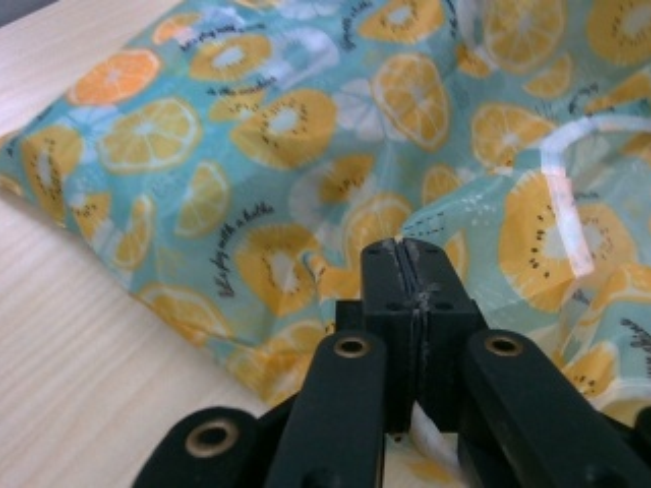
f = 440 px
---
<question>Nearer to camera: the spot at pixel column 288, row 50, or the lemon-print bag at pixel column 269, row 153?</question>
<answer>The lemon-print bag at pixel column 269, row 153.</answer>
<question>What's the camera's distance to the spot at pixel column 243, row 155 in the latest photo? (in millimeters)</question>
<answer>201 millimeters.</answer>
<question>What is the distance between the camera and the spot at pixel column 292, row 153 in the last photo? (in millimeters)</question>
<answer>203 millimeters.</answer>
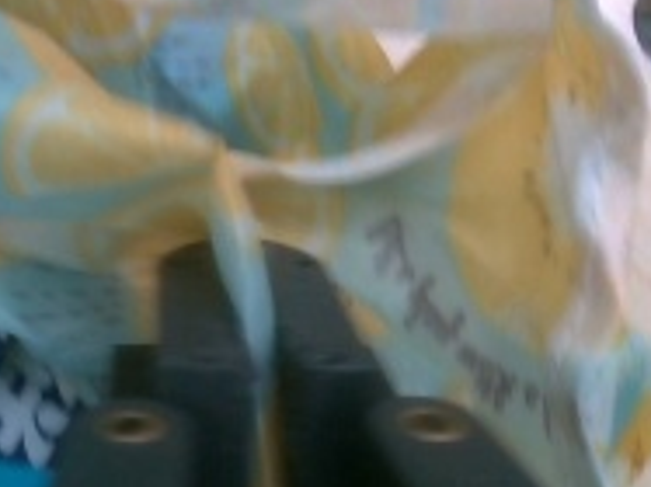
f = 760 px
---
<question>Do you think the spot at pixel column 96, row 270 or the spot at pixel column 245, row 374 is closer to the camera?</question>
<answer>The spot at pixel column 245, row 374.</answer>
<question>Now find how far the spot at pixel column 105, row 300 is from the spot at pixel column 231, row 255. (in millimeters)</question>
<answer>23 millimeters.</answer>
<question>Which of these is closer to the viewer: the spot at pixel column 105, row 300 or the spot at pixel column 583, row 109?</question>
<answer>The spot at pixel column 105, row 300.</answer>
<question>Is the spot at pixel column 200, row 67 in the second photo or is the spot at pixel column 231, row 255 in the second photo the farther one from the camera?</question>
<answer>The spot at pixel column 200, row 67 in the second photo.</answer>
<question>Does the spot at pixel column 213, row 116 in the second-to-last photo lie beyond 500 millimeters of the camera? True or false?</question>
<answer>False.</answer>
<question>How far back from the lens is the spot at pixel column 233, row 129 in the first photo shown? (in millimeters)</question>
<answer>208 millimeters.</answer>
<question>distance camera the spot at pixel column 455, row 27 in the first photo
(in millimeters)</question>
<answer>235 millimeters.</answer>
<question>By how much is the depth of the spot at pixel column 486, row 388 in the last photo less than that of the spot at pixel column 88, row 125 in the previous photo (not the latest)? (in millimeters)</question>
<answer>100 millimeters.</answer>
